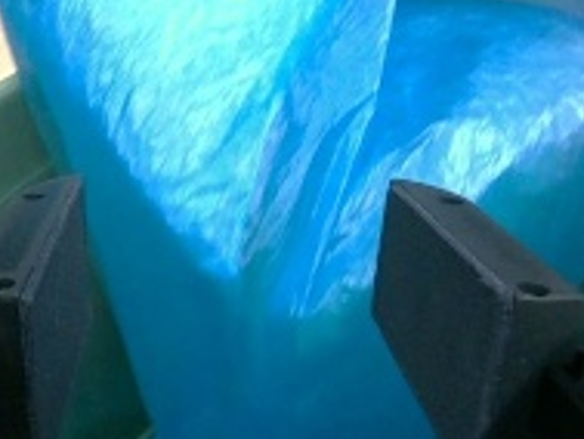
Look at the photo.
**Question:** Compute the depth of the blue plastic bag at (245, 149) in camera coordinates. Use inches.
**Answer:** 5.9 inches

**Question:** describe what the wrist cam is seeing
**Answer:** Two dark gripper fingers are in front of a shiny, wrinkled blue plastic sheet or bag, with a green surface at the left.

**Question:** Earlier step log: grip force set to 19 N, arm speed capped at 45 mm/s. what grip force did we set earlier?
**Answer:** 19 N

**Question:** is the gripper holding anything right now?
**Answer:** Nothing is clearly gripped; the fingers are apart with the shiny plastic-like material in view between them, and I can't tell if they're touching it.

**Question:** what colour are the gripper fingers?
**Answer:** dark grey, almost black

